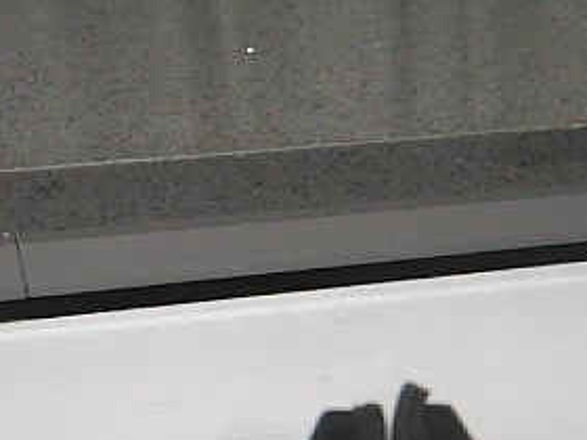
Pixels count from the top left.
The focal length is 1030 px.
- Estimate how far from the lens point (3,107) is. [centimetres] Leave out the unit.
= 63.5
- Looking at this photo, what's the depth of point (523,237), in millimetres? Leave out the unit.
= 624
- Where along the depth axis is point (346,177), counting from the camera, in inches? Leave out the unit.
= 22.9
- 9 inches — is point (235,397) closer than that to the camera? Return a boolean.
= false
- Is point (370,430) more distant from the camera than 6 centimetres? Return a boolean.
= true
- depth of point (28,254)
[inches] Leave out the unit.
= 23.4
